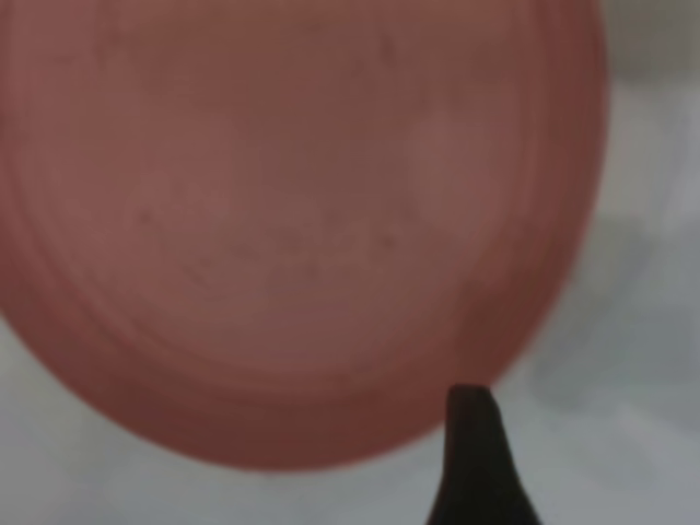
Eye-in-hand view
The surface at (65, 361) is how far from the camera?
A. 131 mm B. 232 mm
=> B.
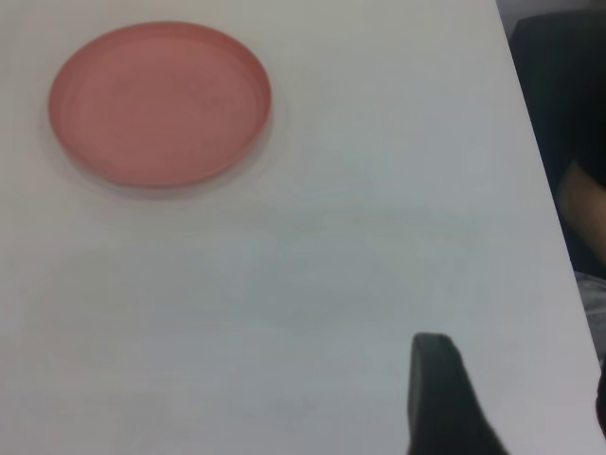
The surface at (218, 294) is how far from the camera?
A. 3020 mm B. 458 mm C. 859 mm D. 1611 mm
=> B.
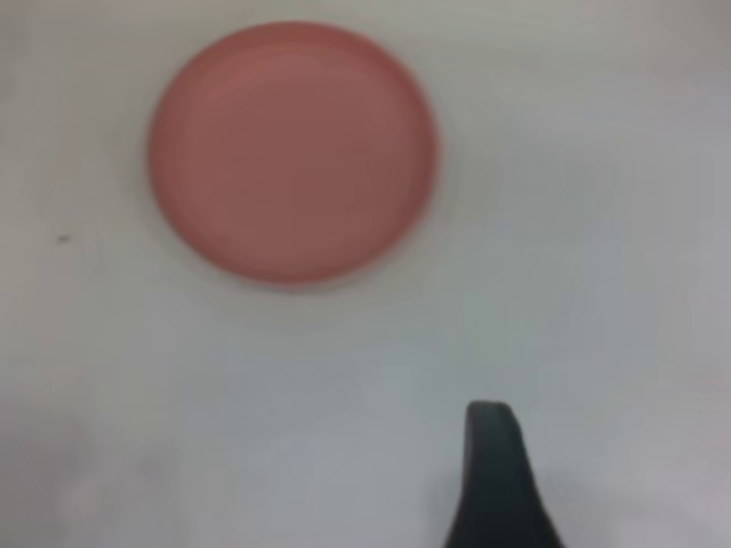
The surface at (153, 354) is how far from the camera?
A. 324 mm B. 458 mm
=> B.
